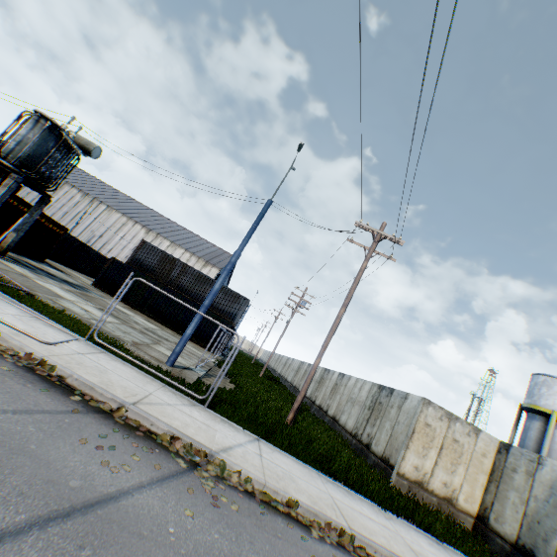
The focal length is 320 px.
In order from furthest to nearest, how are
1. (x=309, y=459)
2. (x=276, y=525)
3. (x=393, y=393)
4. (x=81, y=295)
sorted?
(x=81, y=295), (x=393, y=393), (x=309, y=459), (x=276, y=525)

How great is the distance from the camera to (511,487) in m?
11.0

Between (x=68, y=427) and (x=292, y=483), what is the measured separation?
14.9 ft

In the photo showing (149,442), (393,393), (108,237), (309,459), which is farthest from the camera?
(108,237)

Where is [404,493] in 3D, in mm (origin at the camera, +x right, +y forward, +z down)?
(4497, 11410, 7686)

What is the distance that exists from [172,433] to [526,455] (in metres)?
12.3

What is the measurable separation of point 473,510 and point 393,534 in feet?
23.4

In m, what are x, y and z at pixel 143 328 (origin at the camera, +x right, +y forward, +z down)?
(-7.69, 18.23, 2.89)

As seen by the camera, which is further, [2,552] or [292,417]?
[292,417]

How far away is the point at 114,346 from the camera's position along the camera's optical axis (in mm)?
9693

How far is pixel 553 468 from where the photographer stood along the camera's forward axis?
33.2 ft

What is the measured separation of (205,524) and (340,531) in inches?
126

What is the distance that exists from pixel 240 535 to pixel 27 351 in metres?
4.97

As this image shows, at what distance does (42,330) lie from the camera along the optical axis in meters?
7.50

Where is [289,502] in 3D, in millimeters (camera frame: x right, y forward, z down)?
(204, 5983, 4179)

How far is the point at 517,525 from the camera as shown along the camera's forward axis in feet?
33.6

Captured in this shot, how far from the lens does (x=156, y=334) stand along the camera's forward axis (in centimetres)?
1884

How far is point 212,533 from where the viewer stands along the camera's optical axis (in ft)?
13.3

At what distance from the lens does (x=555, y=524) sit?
30.6 feet

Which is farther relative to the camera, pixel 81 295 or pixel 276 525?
pixel 81 295

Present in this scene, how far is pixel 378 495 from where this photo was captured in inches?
372

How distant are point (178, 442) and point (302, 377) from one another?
28.7m

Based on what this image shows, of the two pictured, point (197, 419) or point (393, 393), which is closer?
point (197, 419)
